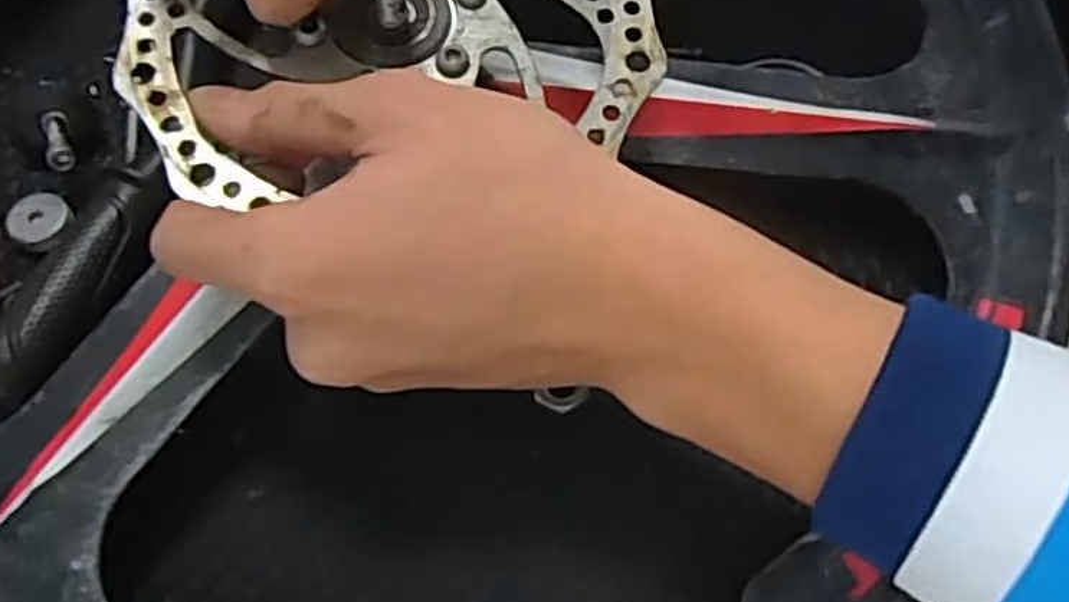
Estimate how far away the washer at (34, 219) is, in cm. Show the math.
Endpoints: (4, 218), (71, 218)
Real size ≈ 2.4 cm
Size in pixels = 71 - 4 = 67 px
Focal length ≈ 900 px
Distance from the camera = focal length × real size / size in pixels = 900 × 2.4 / 67 = 32.2 cm
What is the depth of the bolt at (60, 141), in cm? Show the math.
Endpoints: (47, 111), (65, 173)
Real size ≈ 2.3 cm
Size in pixels = √((65 - 47)² + (173 - 111)²) = 65 px
Distance from the camera = focal length × real size / size in pixels = 900 × 2.3 / 65 = 31.8 cm
